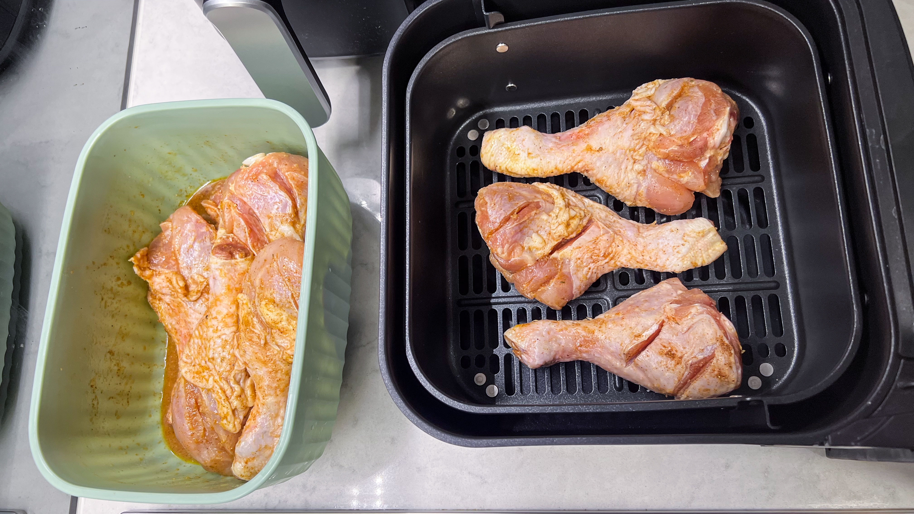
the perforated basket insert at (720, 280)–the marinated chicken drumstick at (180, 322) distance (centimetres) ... 32
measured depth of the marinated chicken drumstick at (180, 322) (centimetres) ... 37
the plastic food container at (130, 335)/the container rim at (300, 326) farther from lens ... plastic food container
